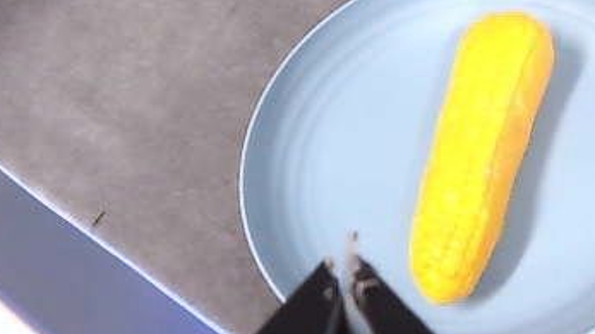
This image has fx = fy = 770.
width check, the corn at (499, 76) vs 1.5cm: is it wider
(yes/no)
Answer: yes
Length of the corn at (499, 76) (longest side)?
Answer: 13.0cm
